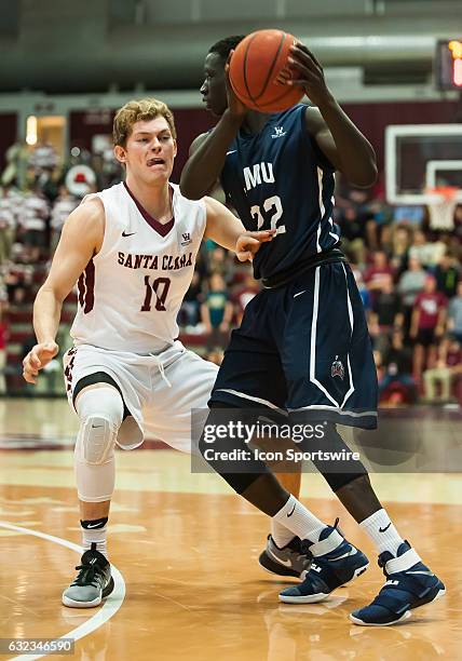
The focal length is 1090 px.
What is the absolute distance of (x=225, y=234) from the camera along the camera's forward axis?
5.36 m

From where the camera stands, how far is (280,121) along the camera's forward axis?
15.2ft

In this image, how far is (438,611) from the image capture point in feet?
14.7

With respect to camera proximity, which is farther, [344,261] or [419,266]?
[419,266]

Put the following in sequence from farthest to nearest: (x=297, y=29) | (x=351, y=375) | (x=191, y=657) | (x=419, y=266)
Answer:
(x=297, y=29), (x=419, y=266), (x=351, y=375), (x=191, y=657)

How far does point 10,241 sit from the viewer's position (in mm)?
21078

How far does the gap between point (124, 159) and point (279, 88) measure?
1.24 meters

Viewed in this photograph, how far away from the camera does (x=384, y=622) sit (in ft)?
13.8

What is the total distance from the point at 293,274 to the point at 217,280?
12.3 metres

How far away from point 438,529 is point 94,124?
790 inches

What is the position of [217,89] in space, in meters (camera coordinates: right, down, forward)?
(-0.06, -1.03, 4.62)

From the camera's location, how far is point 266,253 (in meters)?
4.70

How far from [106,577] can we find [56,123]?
21.8 meters

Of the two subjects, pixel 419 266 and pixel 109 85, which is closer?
pixel 419 266

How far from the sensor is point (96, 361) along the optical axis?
4922mm

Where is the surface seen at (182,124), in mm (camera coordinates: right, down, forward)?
(-1072, -4589, 24219)

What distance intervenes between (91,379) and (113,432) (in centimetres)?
28

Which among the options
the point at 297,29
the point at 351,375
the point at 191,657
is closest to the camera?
the point at 191,657

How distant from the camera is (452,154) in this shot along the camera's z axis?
20125 mm

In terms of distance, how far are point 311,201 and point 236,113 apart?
513 millimetres

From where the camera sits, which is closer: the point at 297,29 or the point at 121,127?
the point at 121,127

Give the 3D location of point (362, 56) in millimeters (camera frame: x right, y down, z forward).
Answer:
(2555, -5330, 21141)

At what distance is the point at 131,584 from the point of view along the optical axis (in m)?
4.96
